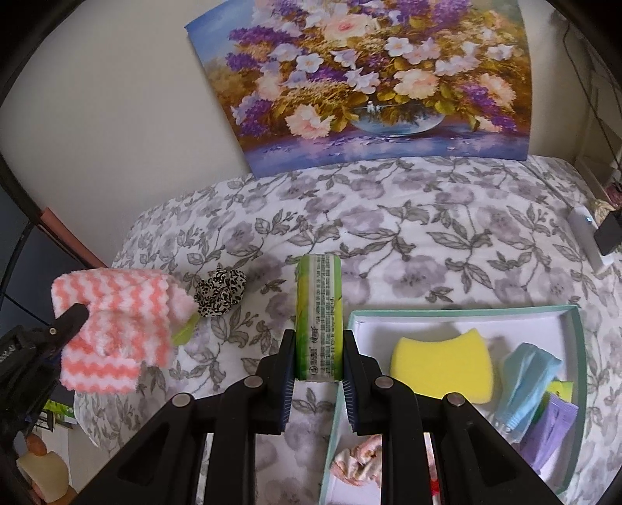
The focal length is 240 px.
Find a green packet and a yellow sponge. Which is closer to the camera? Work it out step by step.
Green packet: at (318, 302), depth ≈ 10.7 cm
Yellow sponge: at (435, 369), depth ≈ 17.5 cm
Compare the depths: 10.7 < 17.5
Closer: green packet
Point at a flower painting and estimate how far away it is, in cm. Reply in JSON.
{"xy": [314, 83], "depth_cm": 30.4}
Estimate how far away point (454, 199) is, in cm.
30.2
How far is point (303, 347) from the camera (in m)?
0.10
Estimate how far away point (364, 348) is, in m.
0.24
